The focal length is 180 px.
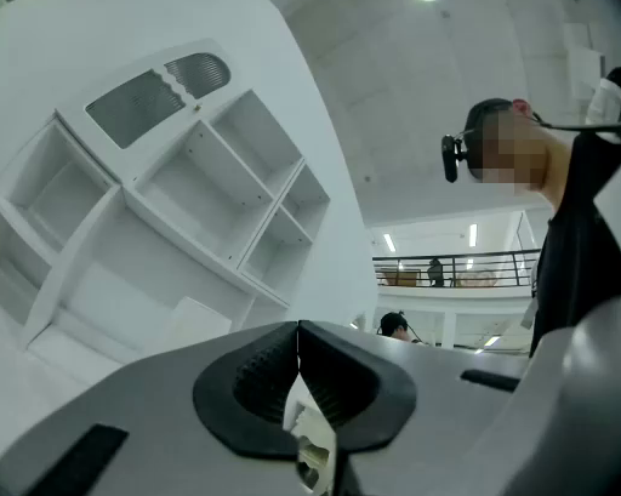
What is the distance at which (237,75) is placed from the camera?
1.725 ft

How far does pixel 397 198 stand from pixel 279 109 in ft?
16.193

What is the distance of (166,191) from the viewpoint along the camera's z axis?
0.567m

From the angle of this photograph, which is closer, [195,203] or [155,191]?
[155,191]

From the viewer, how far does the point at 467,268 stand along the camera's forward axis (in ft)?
12.434

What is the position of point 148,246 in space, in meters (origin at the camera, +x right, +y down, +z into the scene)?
(-0.588, 0.002, 0.530)

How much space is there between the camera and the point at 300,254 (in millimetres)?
867

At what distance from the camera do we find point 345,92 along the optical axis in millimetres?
3425

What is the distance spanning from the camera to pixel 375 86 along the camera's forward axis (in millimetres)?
3117

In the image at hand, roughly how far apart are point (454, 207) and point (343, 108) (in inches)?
161.88

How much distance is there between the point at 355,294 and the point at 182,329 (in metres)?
1.623

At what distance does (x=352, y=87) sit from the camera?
10.772 ft

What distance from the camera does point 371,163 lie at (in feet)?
15.049

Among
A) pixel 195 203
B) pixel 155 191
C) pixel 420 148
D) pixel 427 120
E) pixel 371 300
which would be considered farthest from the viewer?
pixel 420 148

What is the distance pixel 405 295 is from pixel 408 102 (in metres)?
4.208

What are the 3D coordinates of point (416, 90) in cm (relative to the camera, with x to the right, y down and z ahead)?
(234.4, -333.9, 286.9)

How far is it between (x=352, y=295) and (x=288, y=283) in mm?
1026

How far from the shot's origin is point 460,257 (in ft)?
12.459

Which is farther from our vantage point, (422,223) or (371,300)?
(422,223)

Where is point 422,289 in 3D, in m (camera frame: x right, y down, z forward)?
(2.284, 0.853, 3.418)

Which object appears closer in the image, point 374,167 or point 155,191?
point 155,191

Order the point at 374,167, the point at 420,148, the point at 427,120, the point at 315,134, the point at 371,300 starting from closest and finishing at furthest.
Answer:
the point at 315,134 → the point at 371,300 → the point at 427,120 → the point at 420,148 → the point at 374,167

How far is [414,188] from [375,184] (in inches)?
43.79
